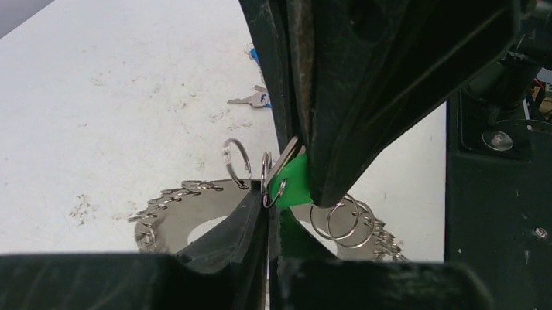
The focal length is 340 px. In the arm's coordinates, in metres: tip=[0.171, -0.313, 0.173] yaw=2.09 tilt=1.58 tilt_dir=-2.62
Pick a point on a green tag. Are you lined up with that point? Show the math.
Green tag: pixel (296, 196)
Spot straight below the gripper: (267, 196)
Offset right in the picture ≈ 0.012 m
Offset up in the picture ≈ -0.019 m
Picture right, in the arm's axes = (cos(yaw), sin(yaw)) = (cos(2.09), sin(2.09)) = (-0.496, 0.868)
Picture up, in the arm's axes = (-sin(yaw), cos(yaw)) = (-0.868, -0.496)
Move = offset right × picture right + offset up × picture up = 0.012 × (-0.496, 0.868) + (-0.019) × (-0.868, -0.496) = (0.011, 0.020) m
Target = tip + move = (0.171, -0.313) + (0.011, 0.020) = (0.182, -0.293) m
Length of the move = √(0.011² + 0.020²) = 0.023 m
Lined up (within 0.02 m)? 0.023 ≥ 0.02, so no
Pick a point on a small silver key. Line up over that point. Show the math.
Small silver key: pixel (257, 100)
Spot straight below the gripper: (267, 196)
Offset right in the picture ≈ -0.031 m
Offset up in the picture ≈ 0.242 m
Picture right, in the arm's axes = (cos(yaw), sin(yaw)) = (cos(2.09), sin(2.09)) = (-0.496, 0.868)
Picture up, in the arm's axes = (-sin(yaw), cos(yaw)) = (-0.868, -0.496)
Move = offset right × picture right + offset up × picture up = -0.031 × (-0.496, 0.868) + 0.242 × (-0.868, -0.496) = (-0.195, -0.147) m
Target = tip + move = (0.171, -0.313) + (-0.195, -0.147) = (-0.024, -0.460) m
Length of the move = √((-0.195)² + (-0.147)²) = 0.244 m
Lined up to begin with (within 0.02 m)? 0.244 ≥ 0.02, so no
